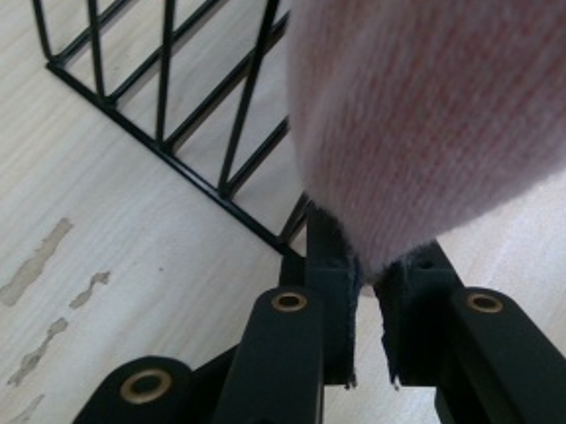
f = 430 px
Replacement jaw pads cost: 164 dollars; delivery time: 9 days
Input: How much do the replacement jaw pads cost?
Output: The replacement jaw pads cost 164 dollars.
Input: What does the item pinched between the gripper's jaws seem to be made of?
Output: It seems to be made of a soft, ribbed knit fabric.
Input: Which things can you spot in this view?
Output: I can see a pink knitted fabric item, a black wire frame, black gripper jaws and a pale wood-look surface with some worn marks.
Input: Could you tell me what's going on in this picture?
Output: A black gripper is holding a piece of pink knitted fabric above a pale wood-look surface, next to a black wire frame.
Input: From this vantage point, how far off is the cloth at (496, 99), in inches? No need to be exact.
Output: Close to 2 inches.
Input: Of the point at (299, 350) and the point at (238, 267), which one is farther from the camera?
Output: The point at (238, 267) is further away.
